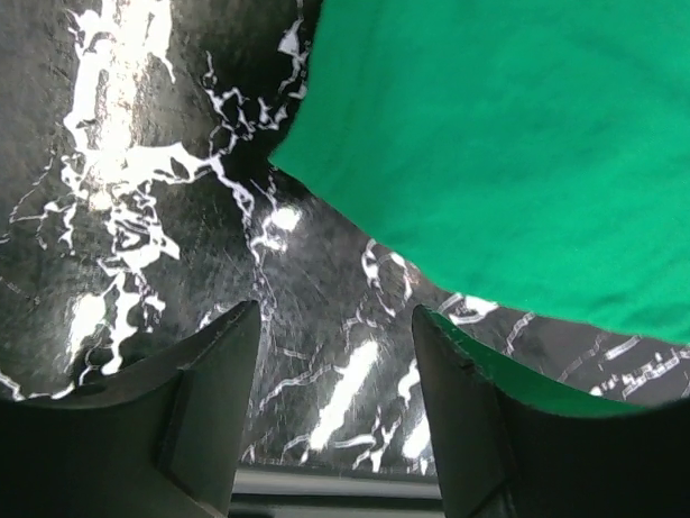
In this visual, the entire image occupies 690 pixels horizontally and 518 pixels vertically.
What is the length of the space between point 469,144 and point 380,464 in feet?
0.64

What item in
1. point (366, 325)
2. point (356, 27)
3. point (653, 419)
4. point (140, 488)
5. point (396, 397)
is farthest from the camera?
point (396, 397)

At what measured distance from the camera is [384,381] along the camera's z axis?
0.22 metres

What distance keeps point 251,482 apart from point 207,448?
180 mm

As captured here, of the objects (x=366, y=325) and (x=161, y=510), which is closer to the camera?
(x=161, y=510)

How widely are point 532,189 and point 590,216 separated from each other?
1.33 inches

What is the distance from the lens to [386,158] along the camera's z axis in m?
0.15

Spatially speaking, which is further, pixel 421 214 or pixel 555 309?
pixel 555 309

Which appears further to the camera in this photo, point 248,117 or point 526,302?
point 526,302

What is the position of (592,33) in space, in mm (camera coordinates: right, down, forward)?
(81, -74, 142)

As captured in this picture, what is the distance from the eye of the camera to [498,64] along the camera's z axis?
0.14 meters

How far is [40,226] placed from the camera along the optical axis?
144 mm

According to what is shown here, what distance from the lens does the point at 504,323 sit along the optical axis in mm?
212

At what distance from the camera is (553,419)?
0.189 feet

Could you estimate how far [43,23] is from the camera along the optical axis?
115 millimetres

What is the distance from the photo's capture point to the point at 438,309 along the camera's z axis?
0.652ft

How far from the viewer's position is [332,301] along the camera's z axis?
0.18m

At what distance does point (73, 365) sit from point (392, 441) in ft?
0.55

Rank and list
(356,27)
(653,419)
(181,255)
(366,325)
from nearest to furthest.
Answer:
(653,419) → (356,27) → (181,255) → (366,325)

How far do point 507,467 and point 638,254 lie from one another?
0.17m

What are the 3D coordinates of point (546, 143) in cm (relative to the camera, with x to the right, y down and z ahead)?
(7.5, -4.3, 16.1)

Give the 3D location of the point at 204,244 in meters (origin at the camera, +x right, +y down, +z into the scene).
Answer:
(-0.051, -0.005, 0.159)

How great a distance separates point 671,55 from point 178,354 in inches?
7.24
